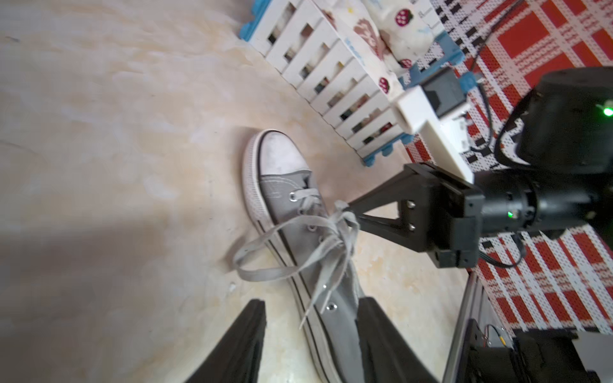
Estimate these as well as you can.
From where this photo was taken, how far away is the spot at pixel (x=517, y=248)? The camera is 55.1 centimetres from the spot at pixel (x=517, y=248).
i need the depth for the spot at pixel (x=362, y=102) The spot at pixel (x=362, y=102) sits about 35.5 centimetres away.
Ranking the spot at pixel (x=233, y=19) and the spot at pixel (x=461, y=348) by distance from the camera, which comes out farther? Looks like the spot at pixel (x=461, y=348).
